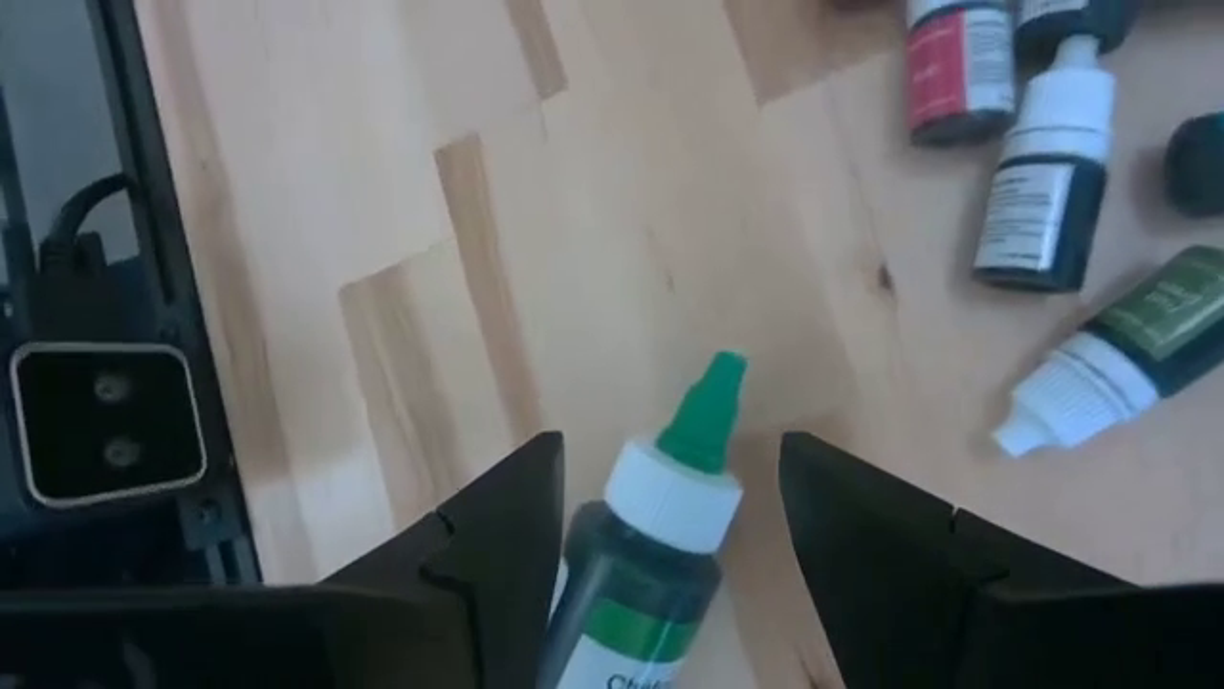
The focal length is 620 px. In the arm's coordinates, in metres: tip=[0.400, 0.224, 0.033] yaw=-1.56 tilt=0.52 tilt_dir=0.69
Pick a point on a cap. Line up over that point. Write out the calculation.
Cap: at (674, 494)
Going straight down, the gripper lands at: (697, 441)
Error right in the image ≈ -0.003 m
Error up in the image ≈ -0.010 m
Image right, in the arm's axes = (cos(yaw), sin(yaw)) = (cos(-1.56), sin(-1.56)) = (0.011, -1.000)
Image up, in the arm's axes = (-sin(yaw), cos(yaw)) = (1.000, 0.011)
Move = error right * image right + error up * image up = -0.003 * (0.011, -1.000) + (-0.010) * (1.000, 0.011) = (-0.010, 0.003) m
New position = tip + move = (0.400, 0.224) + (-0.010, 0.003) = (0.390, 0.227) m
Distance to move = sqrt((-0.010)^2 + 0.003^2) = 0.010 m
Already lined up (within 0.02 m)? 0.010 < 0.02, so yes
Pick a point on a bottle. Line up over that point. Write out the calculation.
Bottle: at (643, 538)
Going straight down, the gripper lands at: (697, 441)
Error right in the image ≈ -0.008 m
Error up in the image ≈ -0.019 m
Image right, in the arm's axes = (cos(yaw), sin(yaw)) = (cos(-1.56), sin(-1.56)) = (0.011, -1.000)
Image up, in the arm's axes = (-sin(yaw), cos(yaw)) = (1.000, 0.011)
Move = error right * image right + error up * image up = -0.008 * (0.011, -1.000) + (-0.019) * (1.000, 0.011) = (-0.019, 0.008) m
New position = tip + move = (0.400, 0.224) + (-0.019, 0.008) = (0.381, 0.232) m
Distance to move = sqrt((-0.019)^2 + 0.008^2) = 0.021 m
Already lined up (within 0.02 m)? 0.021 >= 0.02, so no
